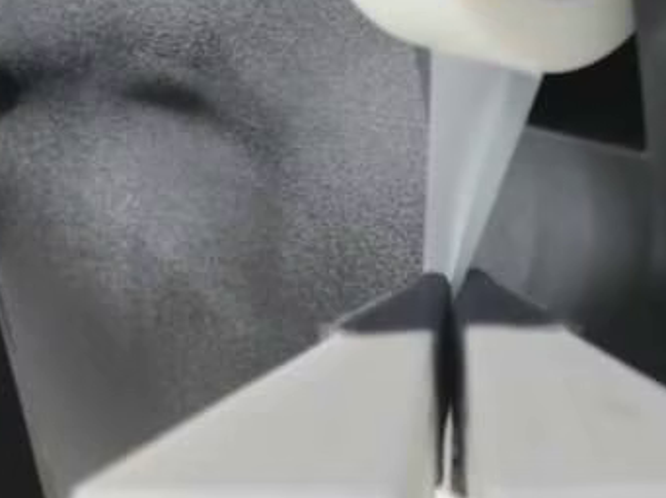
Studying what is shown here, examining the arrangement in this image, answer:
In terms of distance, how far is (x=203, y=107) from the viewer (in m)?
0.291

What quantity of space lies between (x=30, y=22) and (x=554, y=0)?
22.9cm

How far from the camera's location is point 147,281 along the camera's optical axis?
34.3 centimetres

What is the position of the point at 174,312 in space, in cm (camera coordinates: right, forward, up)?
(-4.2, 33.8, -1.7)

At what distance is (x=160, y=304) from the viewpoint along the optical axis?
0.342 meters

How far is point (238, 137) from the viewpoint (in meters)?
0.284

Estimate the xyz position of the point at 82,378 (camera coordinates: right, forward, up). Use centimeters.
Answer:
(-7.9, 40.1, -4.1)

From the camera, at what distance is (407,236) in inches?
9.82

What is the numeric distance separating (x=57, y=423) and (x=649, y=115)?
0.321 metres

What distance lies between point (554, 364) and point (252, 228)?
20.8 cm

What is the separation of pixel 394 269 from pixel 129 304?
0.122 m

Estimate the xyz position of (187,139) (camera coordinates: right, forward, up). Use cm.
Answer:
(-3.4, 30.1, 2.6)

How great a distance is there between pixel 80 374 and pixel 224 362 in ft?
0.296

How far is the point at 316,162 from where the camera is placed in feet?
0.868

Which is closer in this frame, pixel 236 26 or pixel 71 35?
pixel 236 26

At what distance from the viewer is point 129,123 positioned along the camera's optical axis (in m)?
0.320

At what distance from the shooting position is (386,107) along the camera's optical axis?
241 mm

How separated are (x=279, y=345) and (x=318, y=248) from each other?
3.7 centimetres

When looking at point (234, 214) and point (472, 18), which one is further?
point (234, 214)

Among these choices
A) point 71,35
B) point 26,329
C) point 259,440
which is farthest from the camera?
point 26,329

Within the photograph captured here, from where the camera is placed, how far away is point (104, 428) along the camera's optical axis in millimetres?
402

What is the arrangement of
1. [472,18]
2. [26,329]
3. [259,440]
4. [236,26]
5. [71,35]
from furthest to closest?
[26,329]
[71,35]
[236,26]
[472,18]
[259,440]
